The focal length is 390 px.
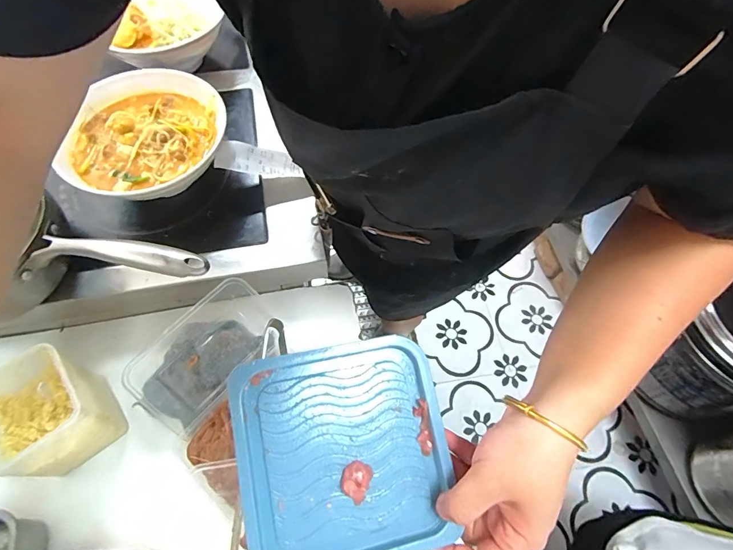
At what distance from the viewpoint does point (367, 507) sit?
279 mm

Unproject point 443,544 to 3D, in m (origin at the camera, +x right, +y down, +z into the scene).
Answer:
(0.053, 0.188, 0.275)

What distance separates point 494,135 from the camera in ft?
0.698

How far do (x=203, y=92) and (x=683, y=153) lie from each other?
0.510 m

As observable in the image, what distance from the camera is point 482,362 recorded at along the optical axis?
124.2 centimetres

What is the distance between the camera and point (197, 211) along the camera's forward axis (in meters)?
0.519

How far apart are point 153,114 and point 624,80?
0.537 m

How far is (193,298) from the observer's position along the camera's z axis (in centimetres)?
50.2

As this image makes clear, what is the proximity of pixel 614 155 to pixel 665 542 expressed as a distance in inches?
29.26

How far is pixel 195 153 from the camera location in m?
0.488

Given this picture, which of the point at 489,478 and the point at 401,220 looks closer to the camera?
the point at 489,478

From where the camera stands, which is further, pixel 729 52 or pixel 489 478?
pixel 489 478

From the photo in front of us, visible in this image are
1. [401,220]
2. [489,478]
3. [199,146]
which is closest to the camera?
[489,478]

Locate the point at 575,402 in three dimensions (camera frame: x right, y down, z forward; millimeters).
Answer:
(139, 85, 270)

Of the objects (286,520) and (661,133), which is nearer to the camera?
(661,133)

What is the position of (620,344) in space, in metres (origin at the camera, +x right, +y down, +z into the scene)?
(0.179, 0.049, 0.287)

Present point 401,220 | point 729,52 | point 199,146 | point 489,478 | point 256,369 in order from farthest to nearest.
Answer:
point 199,146 → point 401,220 → point 256,369 → point 489,478 → point 729,52

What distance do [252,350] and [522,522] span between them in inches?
13.05

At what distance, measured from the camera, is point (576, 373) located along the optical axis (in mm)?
280

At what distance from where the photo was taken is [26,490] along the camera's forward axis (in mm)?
399

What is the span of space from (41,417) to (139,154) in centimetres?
31.8

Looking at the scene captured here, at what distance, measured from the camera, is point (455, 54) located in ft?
0.606

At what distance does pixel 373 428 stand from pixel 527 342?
111.4 centimetres
